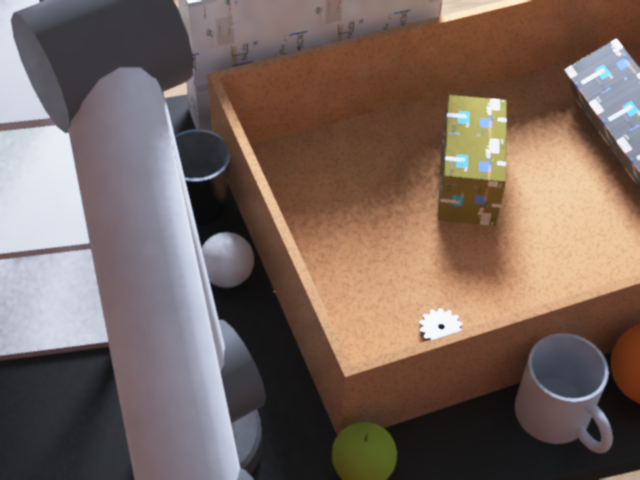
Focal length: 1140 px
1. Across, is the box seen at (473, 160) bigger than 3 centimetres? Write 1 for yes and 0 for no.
1
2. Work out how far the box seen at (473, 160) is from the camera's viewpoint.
120.2 centimetres.
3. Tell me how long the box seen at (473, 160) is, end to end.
13.9 centimetres.
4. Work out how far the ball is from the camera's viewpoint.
114.7 centimetres.
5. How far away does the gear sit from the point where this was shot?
115.1 centimetres.
